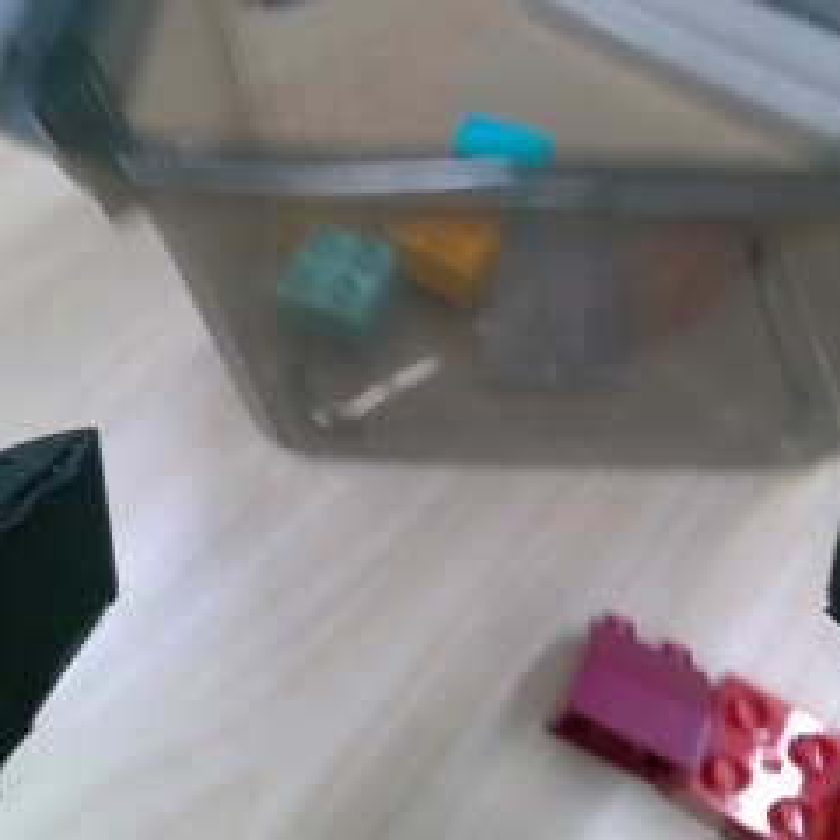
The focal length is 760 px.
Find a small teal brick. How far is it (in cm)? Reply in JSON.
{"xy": [337, 281], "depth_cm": 16.0}
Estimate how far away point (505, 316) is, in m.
0.169
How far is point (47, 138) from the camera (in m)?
0.131
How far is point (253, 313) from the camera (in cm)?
17.3
